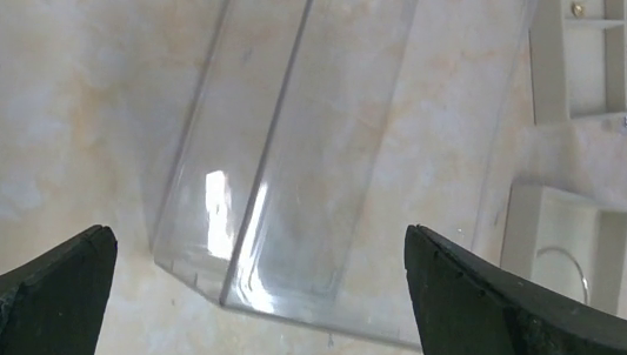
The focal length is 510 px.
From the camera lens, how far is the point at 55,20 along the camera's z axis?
251mm

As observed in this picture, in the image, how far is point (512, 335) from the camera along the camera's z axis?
0.297 ft

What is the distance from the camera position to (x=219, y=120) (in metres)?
0.30

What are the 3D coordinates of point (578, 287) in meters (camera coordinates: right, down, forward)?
(0.243, 0.102, 0.498)

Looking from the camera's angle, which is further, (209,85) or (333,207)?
(333,207)

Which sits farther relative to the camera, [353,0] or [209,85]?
[353,0]

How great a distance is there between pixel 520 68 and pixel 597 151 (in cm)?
13.4

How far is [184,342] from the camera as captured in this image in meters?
0.29

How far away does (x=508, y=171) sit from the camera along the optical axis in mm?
448

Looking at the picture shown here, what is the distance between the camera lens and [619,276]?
505mm

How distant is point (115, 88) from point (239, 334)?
0.17 m

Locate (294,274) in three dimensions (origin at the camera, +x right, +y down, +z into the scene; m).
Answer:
(-0.013, 0.064, 0.335)

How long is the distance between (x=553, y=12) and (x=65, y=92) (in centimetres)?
38.5

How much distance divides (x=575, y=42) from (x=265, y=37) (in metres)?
0.32

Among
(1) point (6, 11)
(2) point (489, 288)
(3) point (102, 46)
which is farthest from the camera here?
(3) point (102, 46)

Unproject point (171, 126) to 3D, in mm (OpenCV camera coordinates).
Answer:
(-83, -30, 287)

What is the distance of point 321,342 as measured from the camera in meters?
0.35

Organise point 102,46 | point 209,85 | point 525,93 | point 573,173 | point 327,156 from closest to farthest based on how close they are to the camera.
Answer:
point 102,46
point 209,85
point 327,156
point 525,93
point 573,173

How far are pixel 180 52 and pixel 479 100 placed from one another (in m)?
0.25

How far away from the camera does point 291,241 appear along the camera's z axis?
333 mm

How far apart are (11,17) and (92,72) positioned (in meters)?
0.05

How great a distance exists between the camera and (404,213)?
0.39 meters

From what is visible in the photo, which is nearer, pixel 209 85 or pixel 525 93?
pixel 209 85
